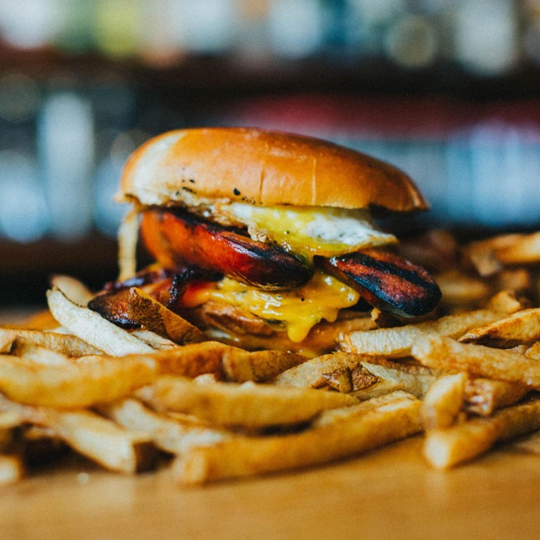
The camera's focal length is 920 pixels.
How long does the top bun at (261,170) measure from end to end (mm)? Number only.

110

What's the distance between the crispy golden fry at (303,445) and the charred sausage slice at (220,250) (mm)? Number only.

90

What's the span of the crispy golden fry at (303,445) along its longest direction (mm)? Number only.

75

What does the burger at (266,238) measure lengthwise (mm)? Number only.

122

